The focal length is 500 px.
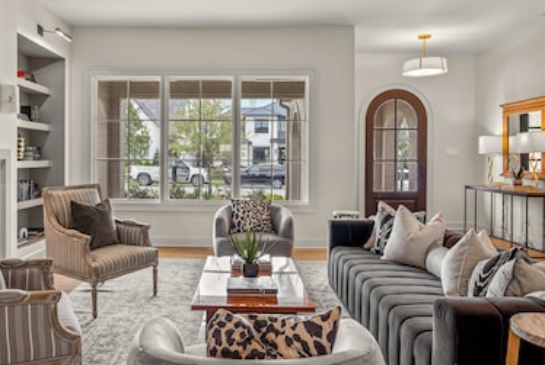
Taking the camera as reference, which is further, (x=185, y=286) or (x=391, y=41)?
(x=391, y=41)

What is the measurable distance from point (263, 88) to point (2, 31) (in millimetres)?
3183

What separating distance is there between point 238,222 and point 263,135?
177 centimetres

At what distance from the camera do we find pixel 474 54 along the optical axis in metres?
8.23

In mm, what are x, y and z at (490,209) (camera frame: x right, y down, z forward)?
(3218, 393, 7776)

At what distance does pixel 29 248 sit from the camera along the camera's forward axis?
5.17 meters

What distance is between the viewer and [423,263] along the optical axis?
11.4 feet

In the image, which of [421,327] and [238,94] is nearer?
[421,327]

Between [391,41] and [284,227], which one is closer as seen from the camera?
[284,227]

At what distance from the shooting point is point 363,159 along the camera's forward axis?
812 cm

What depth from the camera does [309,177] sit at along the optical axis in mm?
6415

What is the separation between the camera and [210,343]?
1.37 metres

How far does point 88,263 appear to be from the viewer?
3626 mm

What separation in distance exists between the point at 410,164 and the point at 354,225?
4.24 metres

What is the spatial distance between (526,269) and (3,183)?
374 centimetres

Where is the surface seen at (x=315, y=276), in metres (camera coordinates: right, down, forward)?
(0.40, 0.90, 4.90)

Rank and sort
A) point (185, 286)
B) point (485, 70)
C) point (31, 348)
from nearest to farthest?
point (31, 348)
point (185, 286)
point (485, 70)

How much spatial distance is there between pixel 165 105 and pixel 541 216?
4.87m

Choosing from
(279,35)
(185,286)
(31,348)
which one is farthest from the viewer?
(279,35)

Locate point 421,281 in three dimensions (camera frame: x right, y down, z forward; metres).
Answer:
(0.88, 0.59, 3.10)

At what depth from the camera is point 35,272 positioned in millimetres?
2657

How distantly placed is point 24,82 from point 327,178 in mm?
3720

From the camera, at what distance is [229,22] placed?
19.8 feet
